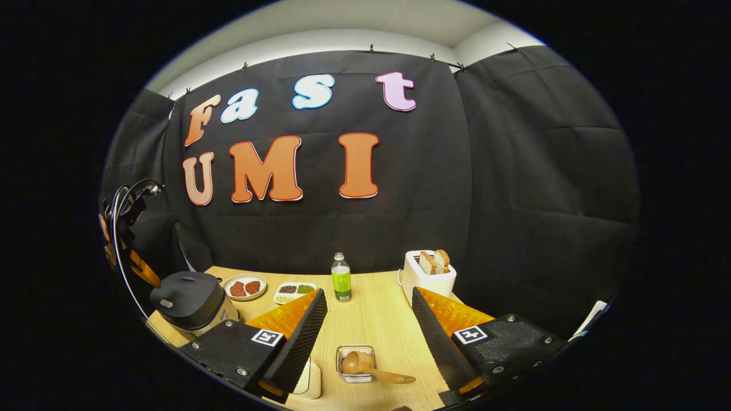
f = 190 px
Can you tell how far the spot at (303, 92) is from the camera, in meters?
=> 0.617m
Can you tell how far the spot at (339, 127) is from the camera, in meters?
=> 0.674m
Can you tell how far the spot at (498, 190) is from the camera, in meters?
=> 0.636m
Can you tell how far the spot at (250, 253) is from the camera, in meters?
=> 0.730m
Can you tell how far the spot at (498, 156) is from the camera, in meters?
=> 0.609m
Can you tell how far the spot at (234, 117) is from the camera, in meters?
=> 0.589m
